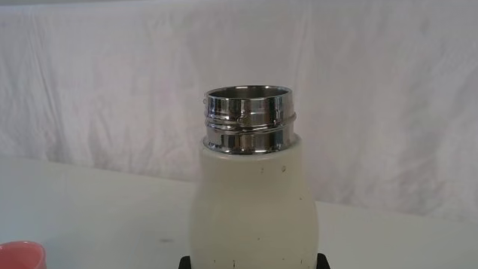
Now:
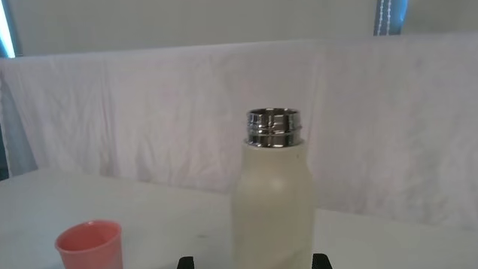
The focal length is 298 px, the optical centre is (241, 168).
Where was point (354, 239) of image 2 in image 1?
[346, 239]
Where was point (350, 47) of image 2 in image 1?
[344, 3]
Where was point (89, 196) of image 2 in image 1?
[29, 188]
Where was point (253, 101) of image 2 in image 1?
[225, 70]
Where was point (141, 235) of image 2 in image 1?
[89, 241]
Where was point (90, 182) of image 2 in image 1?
[32, 169]
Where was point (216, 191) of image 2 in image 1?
[184, 176]
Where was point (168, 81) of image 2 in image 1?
[120, 45]
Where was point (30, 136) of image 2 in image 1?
out of view
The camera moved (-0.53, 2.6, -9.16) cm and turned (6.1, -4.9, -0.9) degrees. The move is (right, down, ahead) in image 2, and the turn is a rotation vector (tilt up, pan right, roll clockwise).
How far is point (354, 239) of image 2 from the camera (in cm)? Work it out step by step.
In image 1: (346, 239)
Lens distortion: small
Without the rotation = (346, 239) rotated by (-6.1, 4.9, 0.9) degrees = (378, 279)
Parallax in y = 279 - 239 = 40 px
Pixels from centre = 279 - 168 = 111 px
Depth = (focal length * move down - pixels from centre * move ahead) / parallax = (298 * 2.6 - 111 * (-9.16)) / 40 = (774.8 - (-1016.76)) / 40 = 1791.56 / 40 = 44.8 cm
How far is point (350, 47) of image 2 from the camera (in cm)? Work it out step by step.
In image 1: (344, 3)
Lens distortion: small
Without the rotation = (344, 3) rotated by (-6.1, 4.9, 0.9) degrees = (370, 39)
Parallax in x = 370 - 350 = 20 px
Pixels from centre = 370 - 241 = 129 px
Depth = (focal length * move right - pixels from centre * move ahead) / parallax = (298 * (-0.53) - 129 * (-9.16)) / 20 = (-157.94 - (-1181.64)) / 20 = 1023.7 / 20 = 51.2 cm
